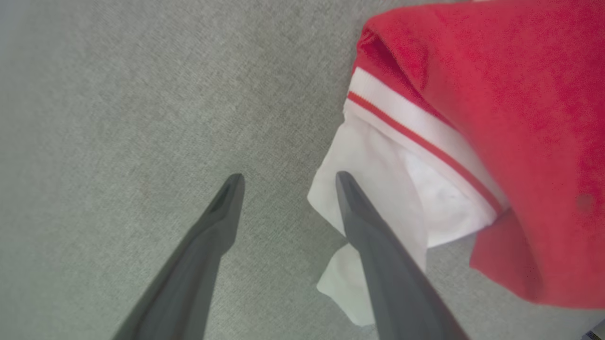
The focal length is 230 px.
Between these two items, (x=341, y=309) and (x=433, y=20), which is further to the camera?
(x=341, y=309)

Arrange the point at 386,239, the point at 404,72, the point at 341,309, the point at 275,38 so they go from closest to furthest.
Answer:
1. the point at 386,239
2. the point at 404,72
3. the point at 275,38
4. the point at 341,309

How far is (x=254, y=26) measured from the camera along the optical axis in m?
0.118

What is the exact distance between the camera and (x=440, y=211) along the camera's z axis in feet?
0.376

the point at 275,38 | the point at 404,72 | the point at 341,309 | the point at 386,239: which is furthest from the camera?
the point at 341,309

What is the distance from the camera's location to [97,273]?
15.9 centimetres

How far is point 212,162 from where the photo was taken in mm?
133

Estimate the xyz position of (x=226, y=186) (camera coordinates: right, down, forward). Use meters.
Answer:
(-0.031, 0.010, 0.094)

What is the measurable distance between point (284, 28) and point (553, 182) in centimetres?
12.7

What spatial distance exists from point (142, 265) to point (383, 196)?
6.40 inches

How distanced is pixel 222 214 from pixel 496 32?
11.8 centimetres

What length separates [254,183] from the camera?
0.434 ft

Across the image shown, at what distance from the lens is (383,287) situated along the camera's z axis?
0.198ft

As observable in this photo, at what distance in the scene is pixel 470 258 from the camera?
120 millimetres

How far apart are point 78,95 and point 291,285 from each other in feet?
0.593

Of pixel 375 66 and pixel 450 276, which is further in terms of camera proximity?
pixel 450 276

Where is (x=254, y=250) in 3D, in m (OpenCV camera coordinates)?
(-0.028, 0.053, 0.140)

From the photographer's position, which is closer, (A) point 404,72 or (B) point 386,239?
(B) point 386,239

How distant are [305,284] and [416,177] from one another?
9.2 centimetres

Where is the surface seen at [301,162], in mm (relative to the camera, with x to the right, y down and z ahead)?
(0, 0, 127)

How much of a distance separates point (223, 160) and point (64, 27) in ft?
0.439

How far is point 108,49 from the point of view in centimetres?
13.2

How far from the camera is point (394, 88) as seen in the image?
0.102m
